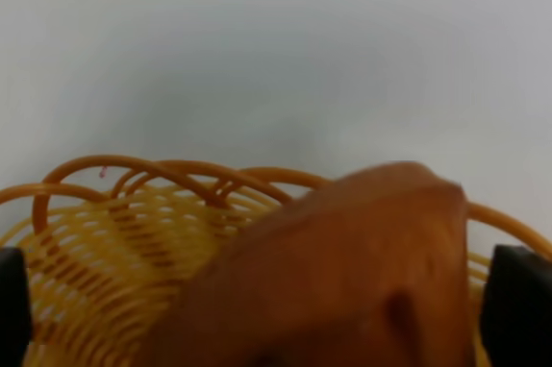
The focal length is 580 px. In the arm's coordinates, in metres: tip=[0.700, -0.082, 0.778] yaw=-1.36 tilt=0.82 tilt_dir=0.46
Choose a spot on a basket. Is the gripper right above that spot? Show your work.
Basket: pixel (112, 257)
Going straight down, the gripper lands at: (308, 324)
Error right in the image: about -0.053 m
Error up in the image: about 0.019 m
Image right, in the arm's axes = (cos(yaw), sin(yaw)) = (cos(-1.36), sin(-1.36)) = (0.209, -0.978)
Image up, in the arm's axes = (-sin(yaw), cos(yaw)) = (0.978, 0.209)
Move = error right * image right + error up * image up = -0.053 * (0.209, -0.978) + 0.019 * (0.978, 0.209) = (0.008, 0.056) m
New position = tip + move = (0.700, -0.082) + (0.008, 0.056) = (0.708, -0.026) m
Length of the move = sqrt(0.008^2 + 0.056^2) = 0.057 m
Lined up (within 0.02 m)? 0.057 >= 0.02, so no
